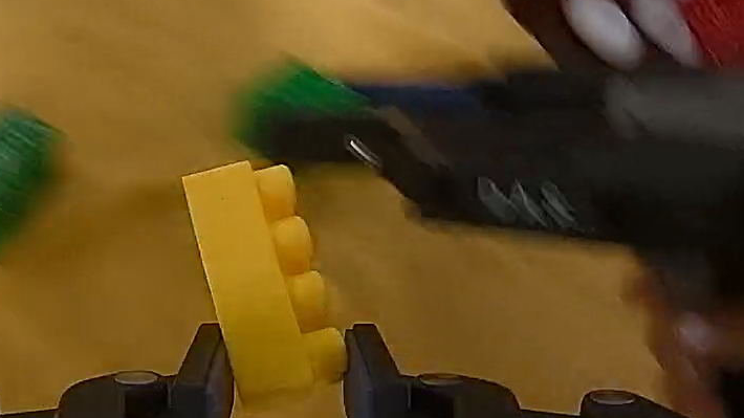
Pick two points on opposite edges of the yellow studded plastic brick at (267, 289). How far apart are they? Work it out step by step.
Actual size ≈ 4.5 cm
Edge pixels: (228, 164), (299, 392)
Size in the image = √((299 - 228)² + (392 - 164)²) = 239 px
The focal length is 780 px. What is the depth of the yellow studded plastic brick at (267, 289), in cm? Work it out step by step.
Distance = focal length · actual size / size in the image = 780 · 4.5 / 239 = 14.7 cm
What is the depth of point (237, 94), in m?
0.286
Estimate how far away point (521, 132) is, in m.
0.199
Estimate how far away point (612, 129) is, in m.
0.199
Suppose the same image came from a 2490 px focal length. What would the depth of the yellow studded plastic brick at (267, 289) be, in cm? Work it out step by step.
Distance = focal length · actual size / size in the image = 2490 · 4.5 / 239 = 46.9 cm
